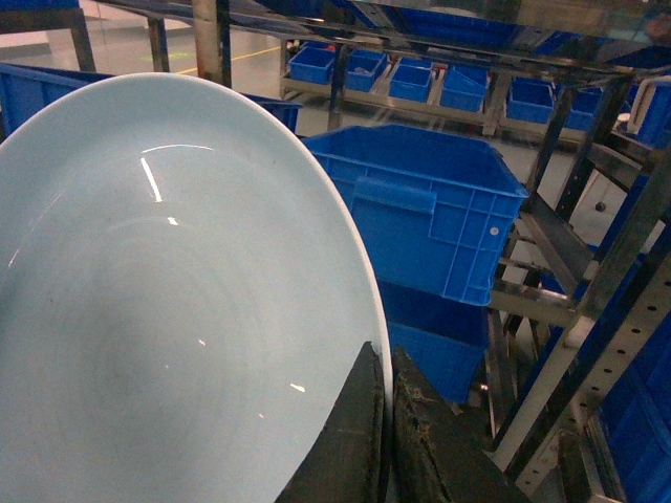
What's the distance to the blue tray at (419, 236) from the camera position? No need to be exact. approx. 0.56 metres
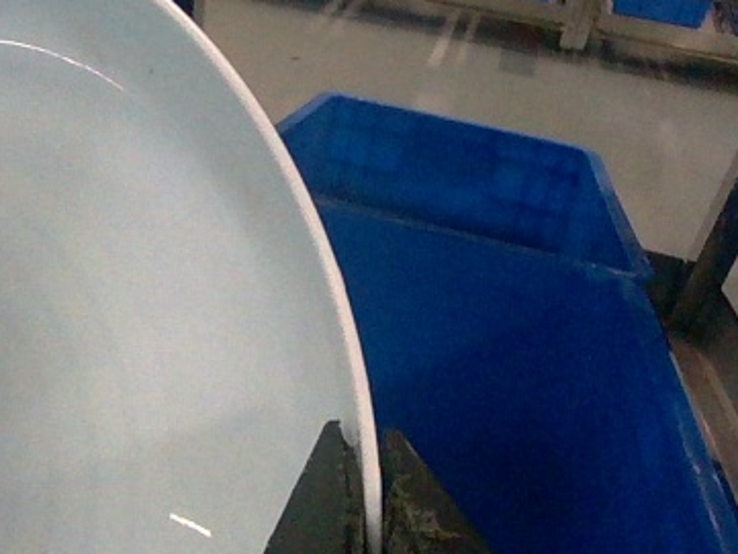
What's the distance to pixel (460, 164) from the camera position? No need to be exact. approx. 0.99 metres
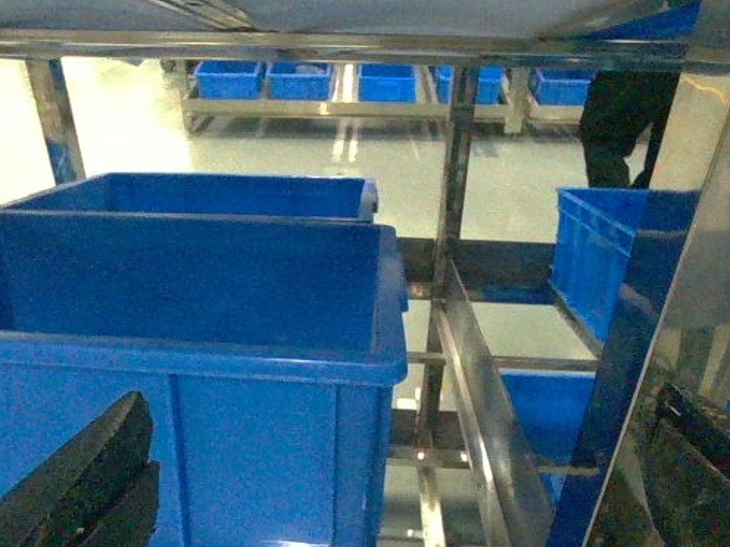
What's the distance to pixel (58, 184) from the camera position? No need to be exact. approx. 0.92 metres
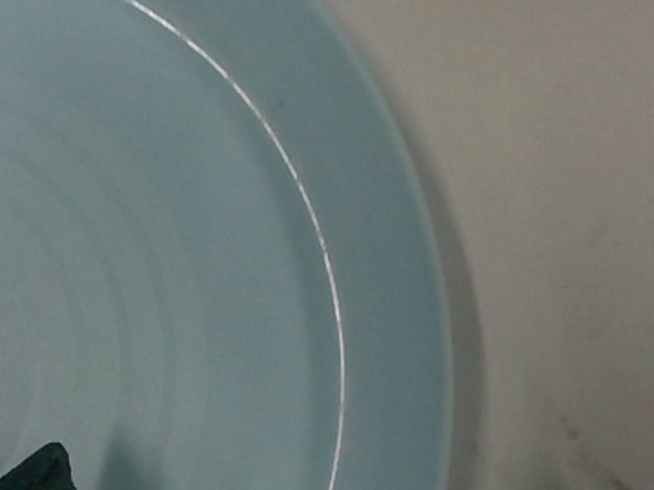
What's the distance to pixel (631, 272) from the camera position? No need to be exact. approx. 0.13 metres
